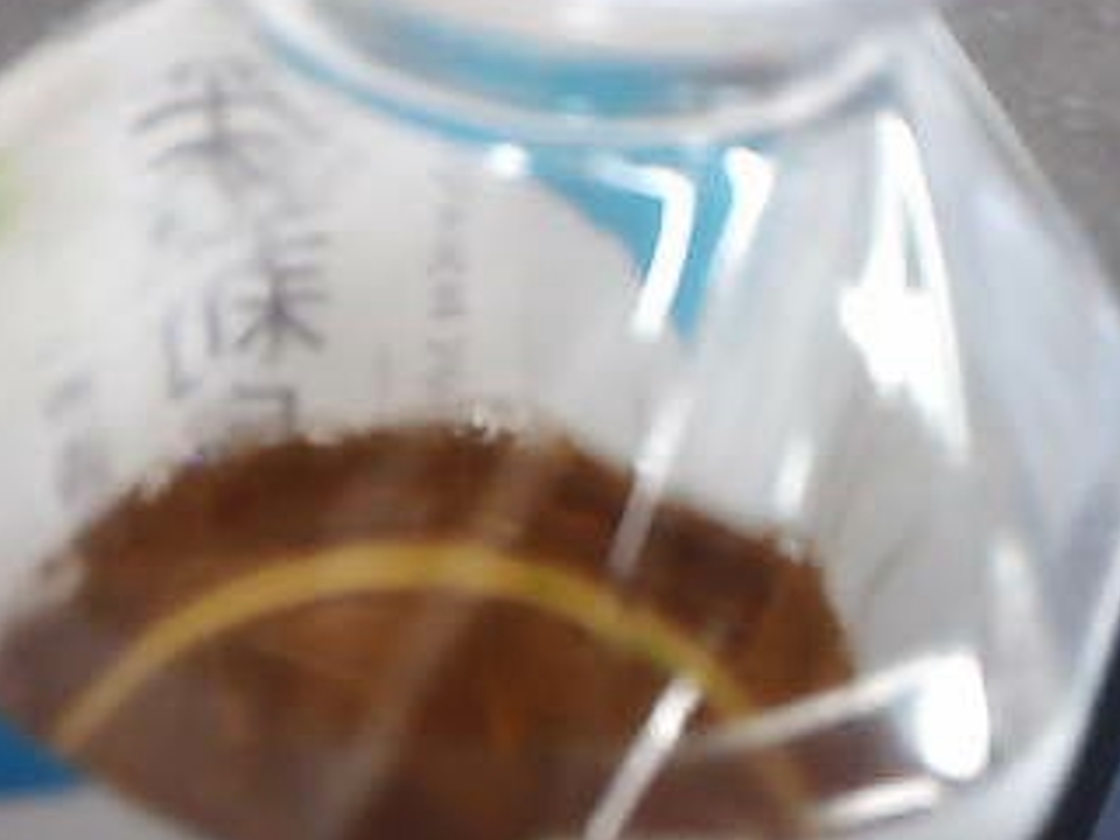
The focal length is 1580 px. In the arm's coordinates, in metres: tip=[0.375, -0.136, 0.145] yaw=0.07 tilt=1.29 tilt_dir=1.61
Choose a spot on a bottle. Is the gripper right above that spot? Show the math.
Bottle: at (509, 607)
Going straight down, the gripper lands at: (552, 831)
Gap right in the picture ≈ -0.004 m
Gap up in the picture ≈ 0.036 m
Picture right, in the arm's axes = (cos(yaw), sin(yaw)) = (cos(0.07), sin(0.07)) = (0.998, 0.070)
Picture up, in the arm's axes = (-sin(yaw), cos(yaw)) = (-0.070, 0.998)
Move = gap right × picture right + gap up × picture up = -0.004 × (0.998, 0.070) + 0.036 × (-0.070, 0.998) = (-0.007, 0.036) m
New position = tip + move = (0.375, -0.136) + (-0.007, 0.036) = (0.368, -0.100) m
Length of the move = √((-0.007)² + 0.036²) = 0.037 m
Lined up (within 0.02 m)? 0.037 ≥ 0.02, so no
